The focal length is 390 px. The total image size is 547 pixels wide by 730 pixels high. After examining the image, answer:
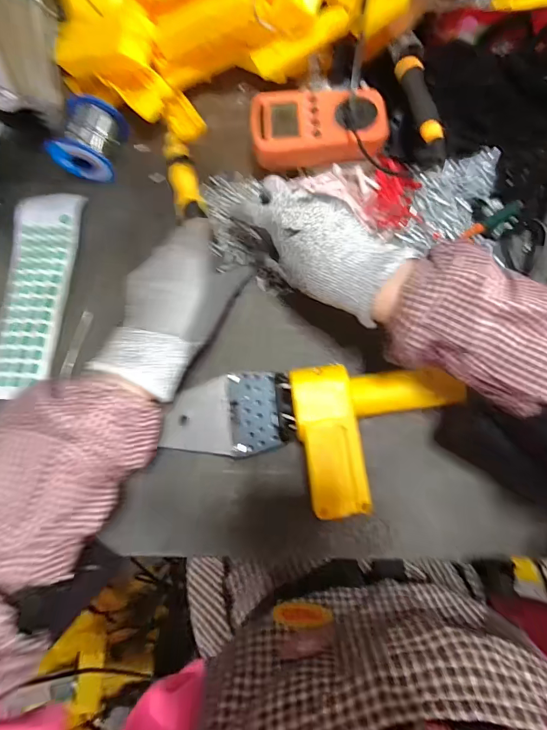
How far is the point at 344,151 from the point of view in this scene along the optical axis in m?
0.348

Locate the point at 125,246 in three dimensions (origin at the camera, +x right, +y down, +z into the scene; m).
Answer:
(-0.161, -0.133, 0.416)

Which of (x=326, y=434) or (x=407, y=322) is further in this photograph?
(x=326, y=434)

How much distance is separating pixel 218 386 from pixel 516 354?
23.1 centimetres

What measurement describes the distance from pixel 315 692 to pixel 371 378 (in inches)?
7.82

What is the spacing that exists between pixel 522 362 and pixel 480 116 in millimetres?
314

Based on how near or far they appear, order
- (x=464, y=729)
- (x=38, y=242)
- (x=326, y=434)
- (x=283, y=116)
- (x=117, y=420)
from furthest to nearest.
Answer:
(x=38, y=242) > (x=283, y=116) > (x=326, y=434) > (x=117, y=420) > (x=464, y=729)

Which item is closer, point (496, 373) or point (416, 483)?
point (496, 373)

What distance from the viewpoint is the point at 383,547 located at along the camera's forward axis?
35.0cm

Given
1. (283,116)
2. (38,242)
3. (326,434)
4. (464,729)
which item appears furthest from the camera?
(38,242)

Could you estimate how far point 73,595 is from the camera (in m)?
0.330

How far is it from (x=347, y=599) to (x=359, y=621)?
0.097ft

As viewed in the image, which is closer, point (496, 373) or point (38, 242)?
point (496, 373)

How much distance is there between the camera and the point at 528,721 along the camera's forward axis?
227 millimetres

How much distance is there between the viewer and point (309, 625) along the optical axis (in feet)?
1.107

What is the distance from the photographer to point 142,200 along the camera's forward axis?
42.4 cm

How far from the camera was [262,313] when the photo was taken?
387 mm

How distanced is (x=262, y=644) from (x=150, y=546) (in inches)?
4.48

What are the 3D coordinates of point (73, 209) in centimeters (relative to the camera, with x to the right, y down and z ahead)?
(-20.8, -16.5, 39.3)

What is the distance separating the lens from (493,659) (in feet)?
0.829

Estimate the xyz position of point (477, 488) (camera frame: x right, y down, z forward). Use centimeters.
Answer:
(17.6, 10.0, 35.3)

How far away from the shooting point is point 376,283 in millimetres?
255

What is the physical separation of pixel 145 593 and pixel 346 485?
2.929ft
